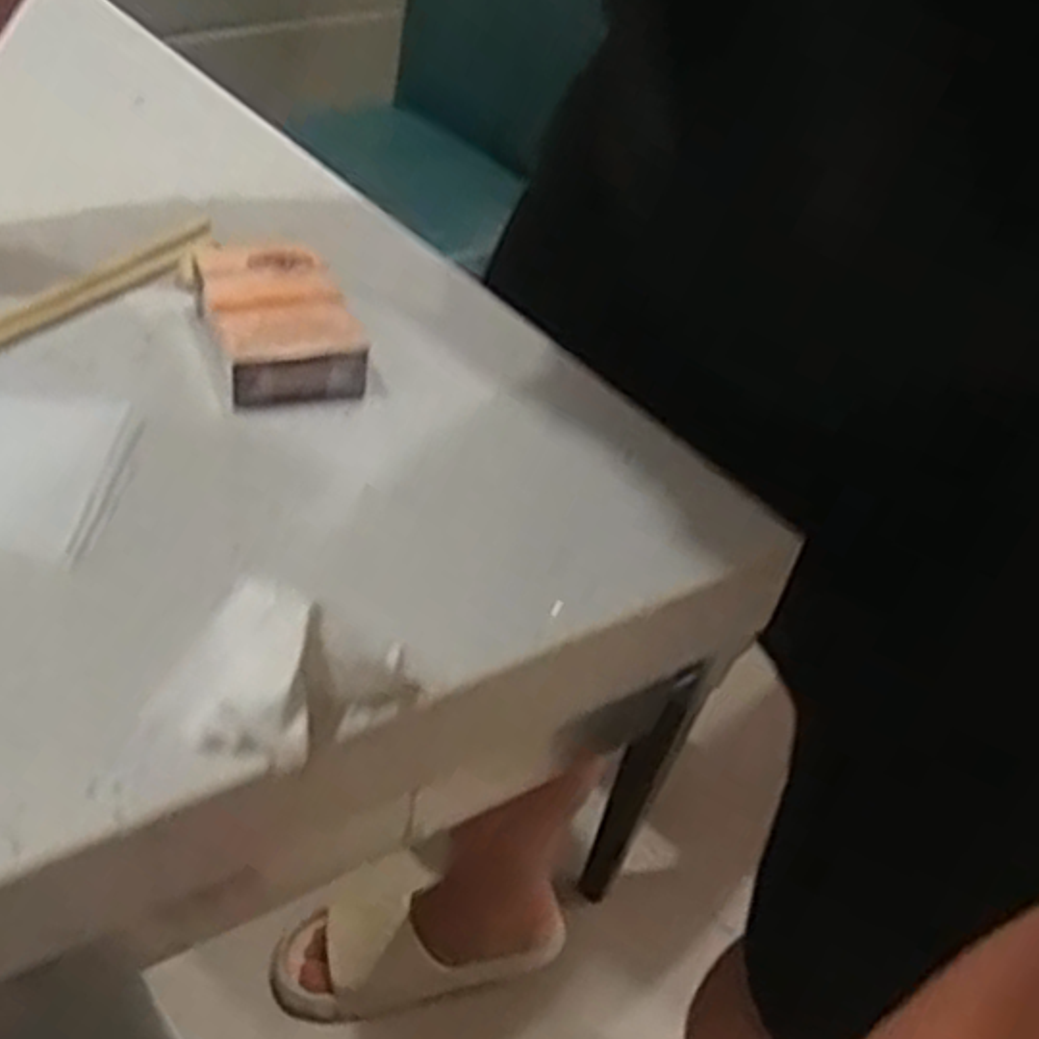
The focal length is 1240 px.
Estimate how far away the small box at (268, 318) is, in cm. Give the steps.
Opposite edges: (206, 331), (364, 331)
Physical size ≈ 6.7 cm
Apparent size = 364 - 206 = 158 px
Depth = focal length * physical size / apparent size = 1240 * 6.7 / 158 = 52.6 cm
